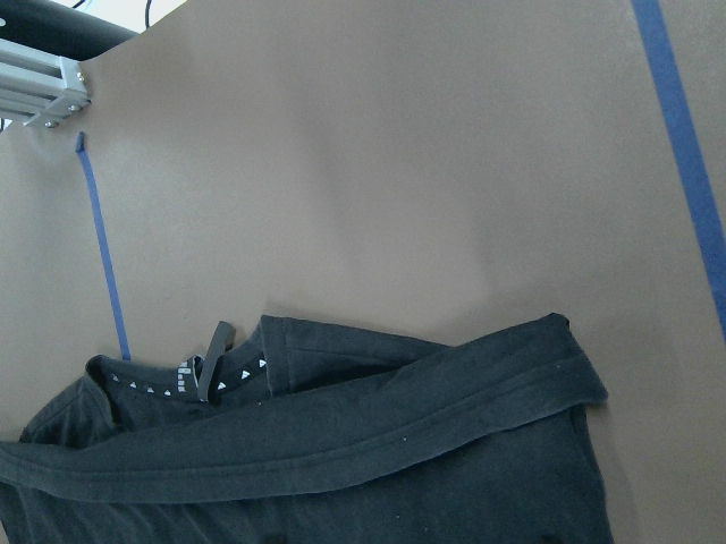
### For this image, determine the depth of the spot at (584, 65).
0.245 m

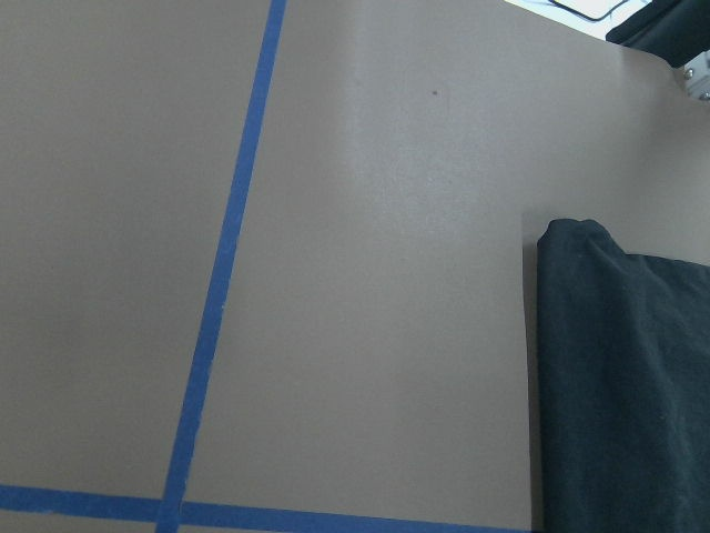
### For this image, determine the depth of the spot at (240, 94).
0.318 m

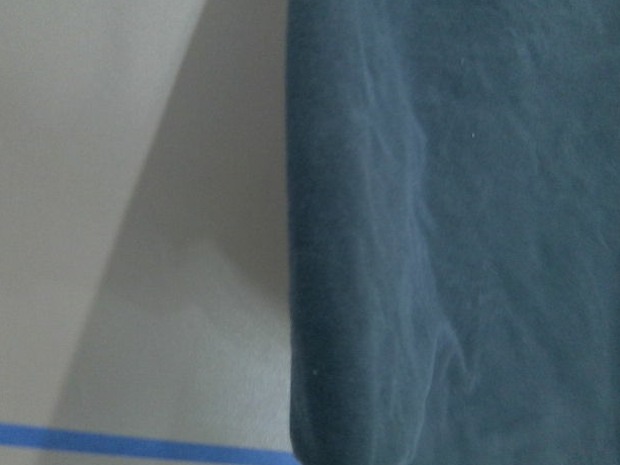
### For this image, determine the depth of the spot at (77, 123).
0.186 m

